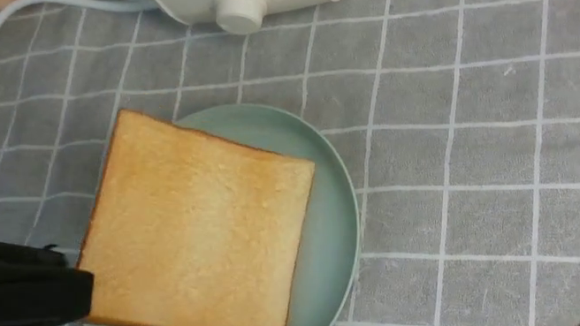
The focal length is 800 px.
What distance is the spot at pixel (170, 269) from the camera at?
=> 0.443m
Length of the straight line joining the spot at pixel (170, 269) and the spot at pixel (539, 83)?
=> 0.230m
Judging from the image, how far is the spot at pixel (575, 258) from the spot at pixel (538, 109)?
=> 0.088m
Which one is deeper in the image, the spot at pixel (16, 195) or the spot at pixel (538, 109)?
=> the spot at pixel (16, 195)
